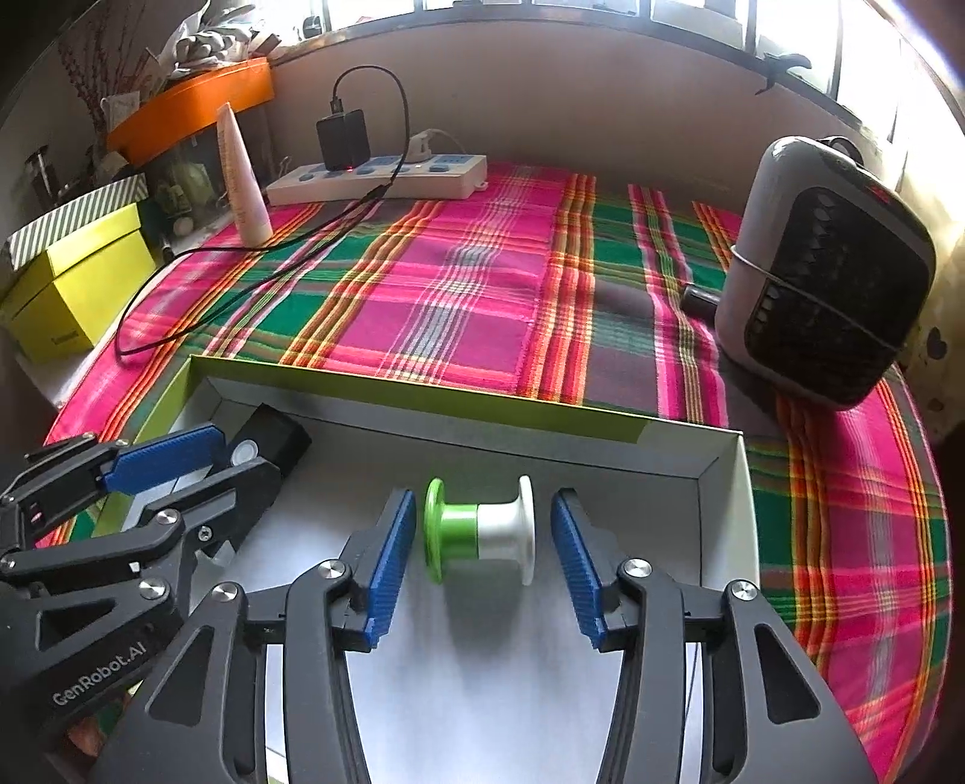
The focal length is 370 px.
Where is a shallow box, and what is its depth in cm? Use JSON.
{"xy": [484, 681], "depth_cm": 9.4}
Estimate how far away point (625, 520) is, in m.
0.12
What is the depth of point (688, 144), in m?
0.31
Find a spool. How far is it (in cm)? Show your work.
Pixel: (470, 532)
Opposite edges: (423, 530), (534, 530)
Apparent size = 534 − 423 = 111 px
True size ≈ 3.0 cm
Depth = focal length × true size / apparent size = 370 × 3.0 / 111 = 10.0 cm
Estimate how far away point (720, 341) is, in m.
0.17
